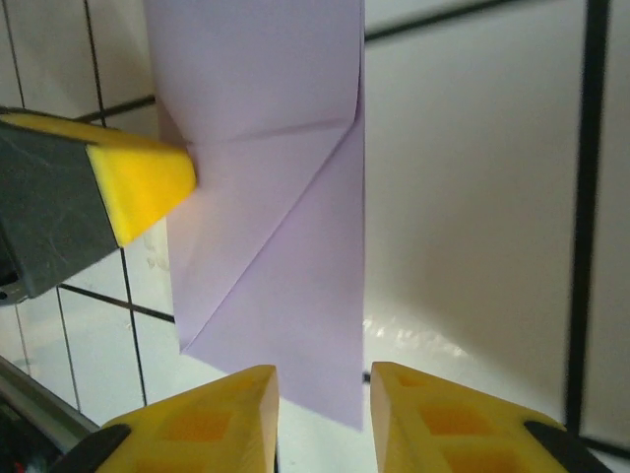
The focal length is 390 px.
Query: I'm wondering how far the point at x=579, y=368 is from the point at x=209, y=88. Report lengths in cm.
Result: ~14.3 cm
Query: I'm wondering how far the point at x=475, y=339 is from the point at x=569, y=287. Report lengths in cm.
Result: ~2.6 cm
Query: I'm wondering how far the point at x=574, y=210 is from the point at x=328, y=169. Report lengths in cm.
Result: ~6.5 cm
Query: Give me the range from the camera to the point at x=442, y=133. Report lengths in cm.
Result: ~9.7 cm
